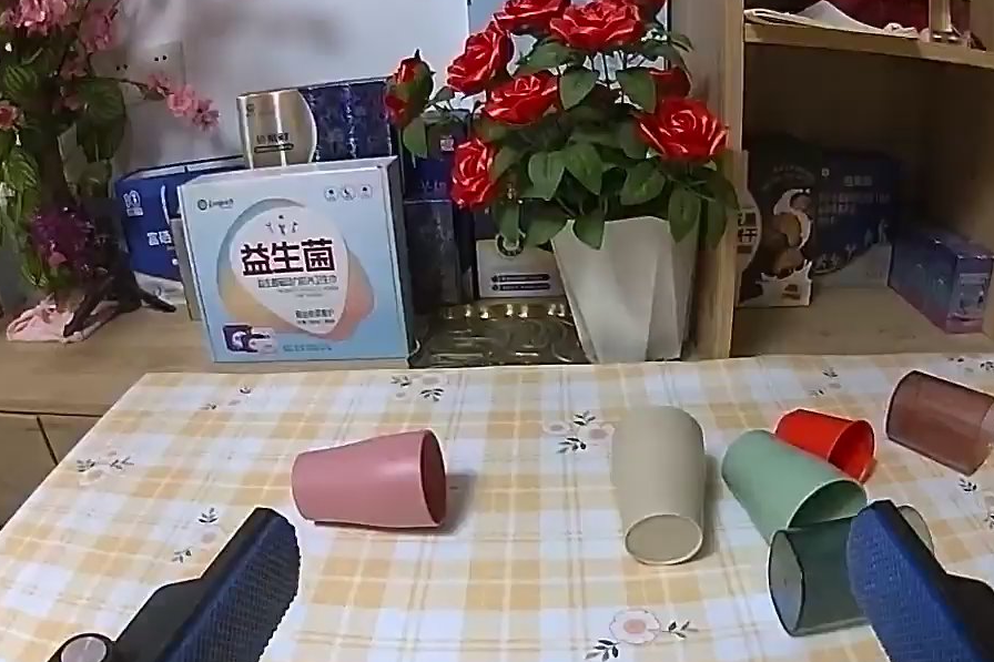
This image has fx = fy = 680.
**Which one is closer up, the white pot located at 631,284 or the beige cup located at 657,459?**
The beige cup sits closer.

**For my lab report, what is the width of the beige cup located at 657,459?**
Somewhere near 6.4 centimetres.

